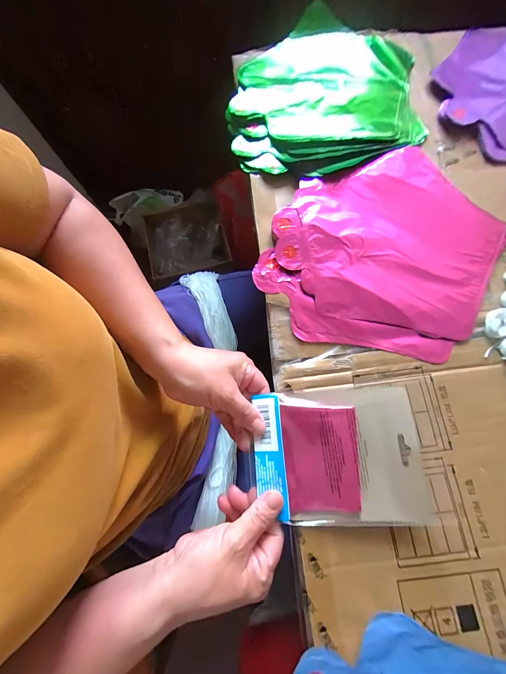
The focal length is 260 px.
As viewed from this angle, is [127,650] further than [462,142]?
No

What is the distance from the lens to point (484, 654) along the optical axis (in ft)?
0.732

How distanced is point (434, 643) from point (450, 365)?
23.9 cm

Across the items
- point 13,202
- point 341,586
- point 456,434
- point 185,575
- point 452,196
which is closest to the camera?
point 13,202

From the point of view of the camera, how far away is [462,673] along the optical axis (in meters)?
0.219

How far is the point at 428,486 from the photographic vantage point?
0.254 meters

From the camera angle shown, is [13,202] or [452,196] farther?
[452,196]

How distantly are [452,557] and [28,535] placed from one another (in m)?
0.326

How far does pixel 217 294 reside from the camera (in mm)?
474

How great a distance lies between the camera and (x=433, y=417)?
0.269 meters

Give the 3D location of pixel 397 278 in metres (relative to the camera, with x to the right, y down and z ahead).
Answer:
(0.163, -0.066, 0.297)

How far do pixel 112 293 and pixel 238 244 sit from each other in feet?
2.290

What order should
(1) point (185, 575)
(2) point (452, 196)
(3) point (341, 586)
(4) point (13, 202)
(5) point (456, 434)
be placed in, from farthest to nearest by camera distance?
(2) point (452, 196), (5) point (456, 434), (3) point (341, 586), (1) point (185, 575), (4) point (13, 202)

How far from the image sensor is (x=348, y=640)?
22.8 centimetres

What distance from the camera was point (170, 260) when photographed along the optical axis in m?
0.928

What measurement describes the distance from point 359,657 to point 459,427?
8.45 inches

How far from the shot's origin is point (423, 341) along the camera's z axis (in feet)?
0.933

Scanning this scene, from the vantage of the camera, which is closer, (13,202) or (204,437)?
(13,202)

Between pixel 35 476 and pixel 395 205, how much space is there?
41.8cm

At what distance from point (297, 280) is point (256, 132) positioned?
230 millimetres

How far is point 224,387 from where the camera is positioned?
24.6 centimetres

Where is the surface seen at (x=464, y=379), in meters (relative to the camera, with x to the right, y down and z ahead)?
(0.219, 0.043, 0.276)

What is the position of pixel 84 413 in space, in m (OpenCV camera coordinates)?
(-0.110, 0.049, 0.171)
